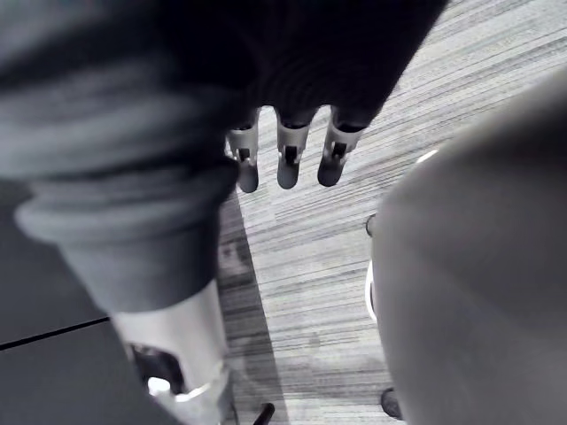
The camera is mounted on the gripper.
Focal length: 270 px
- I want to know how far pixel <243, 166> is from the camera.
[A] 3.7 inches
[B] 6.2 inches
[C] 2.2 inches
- [B]
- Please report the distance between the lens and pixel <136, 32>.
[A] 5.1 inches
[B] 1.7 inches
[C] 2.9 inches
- [B]
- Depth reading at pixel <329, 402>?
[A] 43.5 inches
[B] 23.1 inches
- [B]
